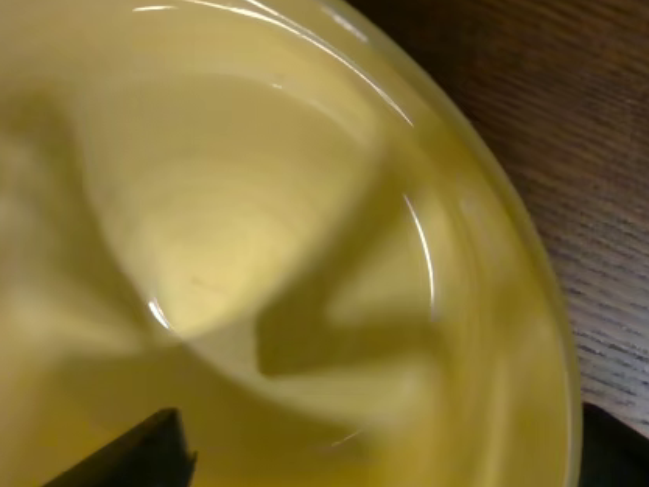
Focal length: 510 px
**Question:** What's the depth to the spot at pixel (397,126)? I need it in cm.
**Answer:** 8cm

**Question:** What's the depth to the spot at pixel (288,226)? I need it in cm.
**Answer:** 10cm

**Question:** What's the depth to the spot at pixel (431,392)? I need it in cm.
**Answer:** 10cm

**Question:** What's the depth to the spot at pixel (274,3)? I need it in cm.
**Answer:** 8cm

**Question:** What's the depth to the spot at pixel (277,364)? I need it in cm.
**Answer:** 11cm

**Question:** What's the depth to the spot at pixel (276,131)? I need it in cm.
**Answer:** 9cm

